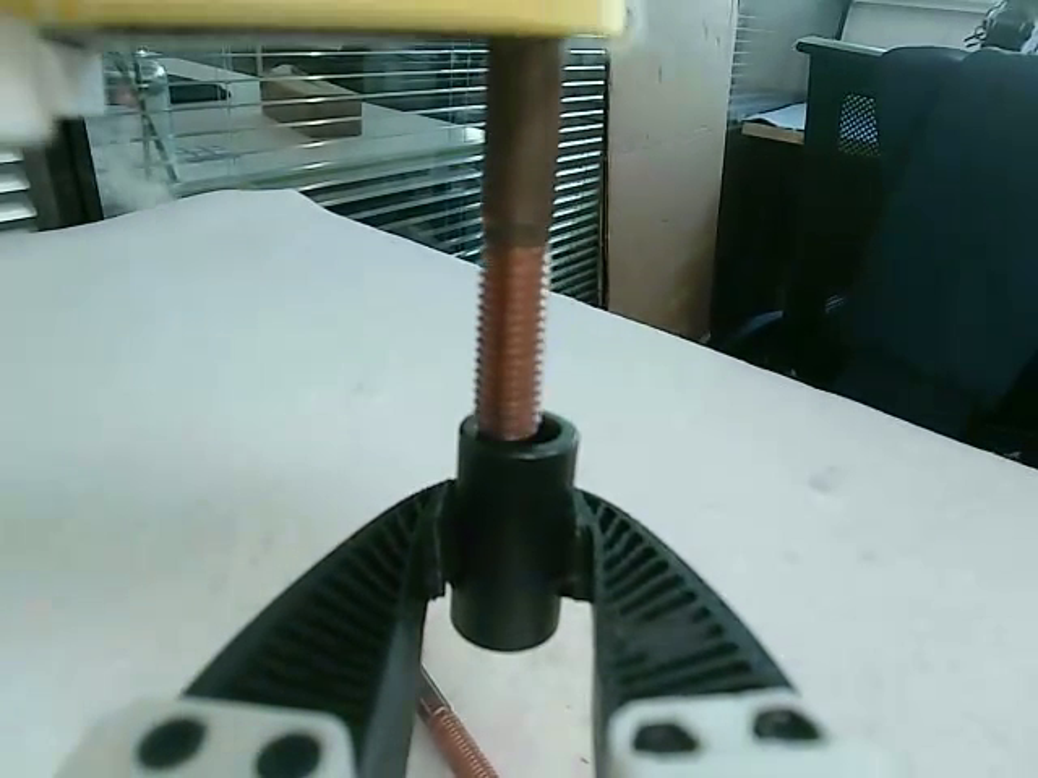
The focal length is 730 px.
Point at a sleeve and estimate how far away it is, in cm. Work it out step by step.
Position in the image: (513, 576)
Edges: (443, 532), (576, 532)
Size in the image = 576 - 443 = 133 px
Real size ≈ 2.3 cm
Depth = focal length * real size / size in the image = 730 * 2.3 / 133 = 12.6 cm
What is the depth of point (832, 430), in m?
0.444
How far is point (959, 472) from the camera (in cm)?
41.4
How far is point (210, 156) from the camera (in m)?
0.849
